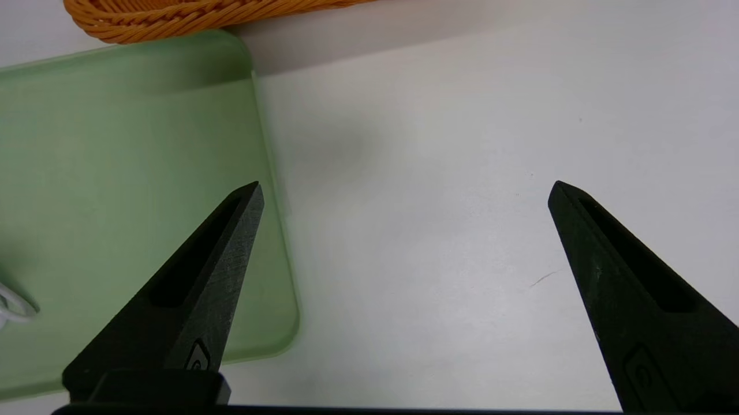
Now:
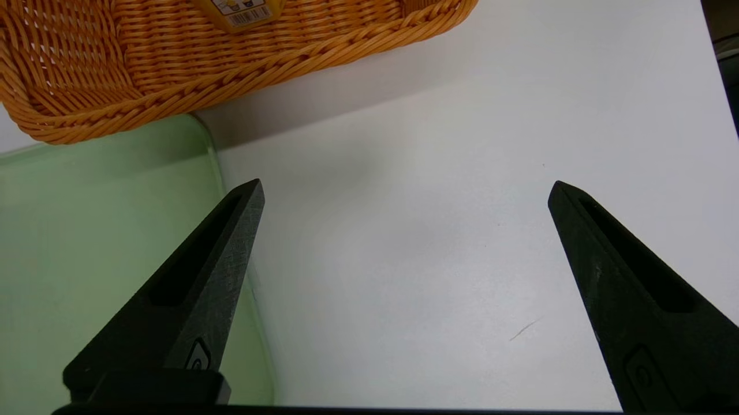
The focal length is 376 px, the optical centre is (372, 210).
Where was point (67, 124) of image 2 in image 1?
[123, 23]
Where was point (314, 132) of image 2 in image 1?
[361, 68]
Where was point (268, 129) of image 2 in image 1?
[314, 60]
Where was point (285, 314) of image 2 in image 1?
[315, 248]
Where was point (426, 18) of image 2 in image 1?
out of view
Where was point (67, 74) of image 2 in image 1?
out of view
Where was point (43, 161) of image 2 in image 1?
[82, 73]
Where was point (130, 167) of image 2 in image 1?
[170, 87]
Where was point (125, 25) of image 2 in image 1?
out of view
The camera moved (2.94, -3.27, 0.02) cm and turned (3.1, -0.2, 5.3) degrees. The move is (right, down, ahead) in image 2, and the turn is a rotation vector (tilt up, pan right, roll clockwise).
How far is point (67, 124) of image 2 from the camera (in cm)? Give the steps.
In image 1: (123, 23)
Lens distortion: small
Without the rotation = (123, 23) rotated by (-3.1, 0.2, -5.3) degrees = (116, 71)
Disparity in y = 71 − 124 = -53 px
Pixels from centre = 71 − 210 = -139 px
Depth = (focal length × move down − pixels from centre × move ahead) / disparity = (376 × (-3.27) − (-139) × 0.02) / (-53) = (-1229.52 − (-2.78)) / (-53) = -1226.74 / (-53) = 23.1 cm
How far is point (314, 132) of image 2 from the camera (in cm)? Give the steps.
In image 1: (361, 68)
Lens distortion: small
Without the rotation = (361, 68) rotated by (-3.1, 0.2, -5.3) degrees = (351, 92)
Disparity in y = 92 − 132 = -40 px
Pixels from centre = 92 − 210 = -118 px
Depth = (focal length × move down − pixels from centre × move ahead) / disparity = (376 × (-3.27) − (-118) × 0.02) / (-40) = (-1229.52 − (-2.36)) / (-40) = -1227.16 / (-40) = 30.7 cm
